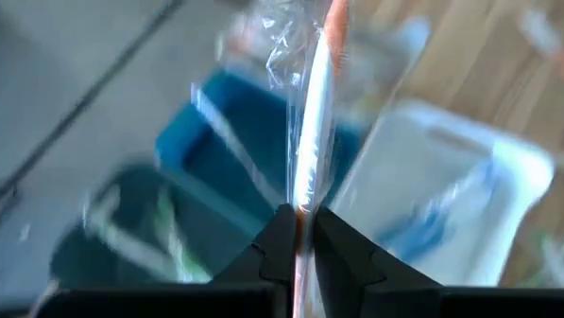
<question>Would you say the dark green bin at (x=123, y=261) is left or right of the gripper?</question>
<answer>left</answer>
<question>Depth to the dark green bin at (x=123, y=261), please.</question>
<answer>roughly 32.8 cm</answer>
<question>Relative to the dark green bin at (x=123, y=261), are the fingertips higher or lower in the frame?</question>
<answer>higher</answer>
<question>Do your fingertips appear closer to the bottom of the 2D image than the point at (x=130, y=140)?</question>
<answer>yes</answer>
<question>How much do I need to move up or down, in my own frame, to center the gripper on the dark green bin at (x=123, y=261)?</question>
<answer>14.7 cm down</answer>
